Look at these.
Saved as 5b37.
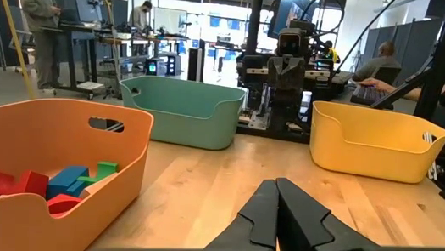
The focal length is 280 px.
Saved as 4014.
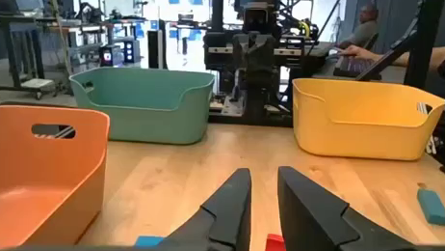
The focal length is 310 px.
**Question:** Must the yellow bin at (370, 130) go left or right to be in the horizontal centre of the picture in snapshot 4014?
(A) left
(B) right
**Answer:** (A)

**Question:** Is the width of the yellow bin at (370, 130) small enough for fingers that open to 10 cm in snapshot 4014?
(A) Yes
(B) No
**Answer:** (B)

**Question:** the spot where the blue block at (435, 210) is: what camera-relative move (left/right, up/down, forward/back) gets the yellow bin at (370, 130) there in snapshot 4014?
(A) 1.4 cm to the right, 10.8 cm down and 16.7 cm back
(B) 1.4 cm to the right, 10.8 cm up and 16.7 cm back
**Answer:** (A)

